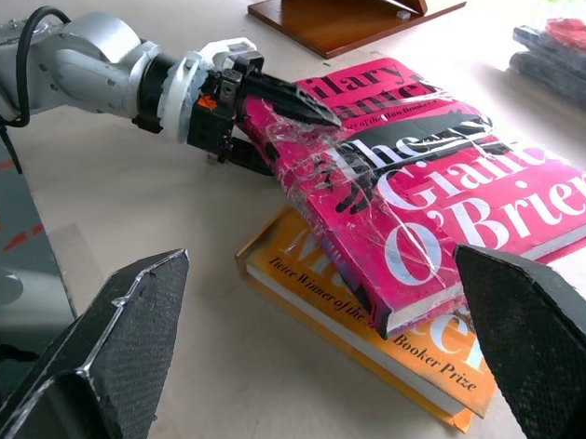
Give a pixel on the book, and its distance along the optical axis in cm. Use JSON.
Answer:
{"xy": [431, 209], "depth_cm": 19.5}

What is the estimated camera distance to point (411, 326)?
17.4 centimetres

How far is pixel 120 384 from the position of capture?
6.2cm

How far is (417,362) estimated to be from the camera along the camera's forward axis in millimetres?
176

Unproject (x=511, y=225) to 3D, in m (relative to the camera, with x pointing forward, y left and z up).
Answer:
(0.189, -0.113, -0.003)

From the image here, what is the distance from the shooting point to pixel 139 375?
0.225 feet

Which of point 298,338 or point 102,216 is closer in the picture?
point 298,338

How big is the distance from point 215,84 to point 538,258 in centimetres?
21.5

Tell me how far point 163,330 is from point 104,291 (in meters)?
0.018

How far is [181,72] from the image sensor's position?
0.229 meters

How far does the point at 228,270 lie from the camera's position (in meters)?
0.235

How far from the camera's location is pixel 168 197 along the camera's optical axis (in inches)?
10.67

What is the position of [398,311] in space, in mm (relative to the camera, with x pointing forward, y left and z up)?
(160, -46, -40)

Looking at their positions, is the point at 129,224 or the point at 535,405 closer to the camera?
the point at 535,405

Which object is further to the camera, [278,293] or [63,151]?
[63,151]

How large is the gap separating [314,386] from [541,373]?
14.2cm

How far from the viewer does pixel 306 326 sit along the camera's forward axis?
21.2 cm

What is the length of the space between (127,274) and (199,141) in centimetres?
18.7
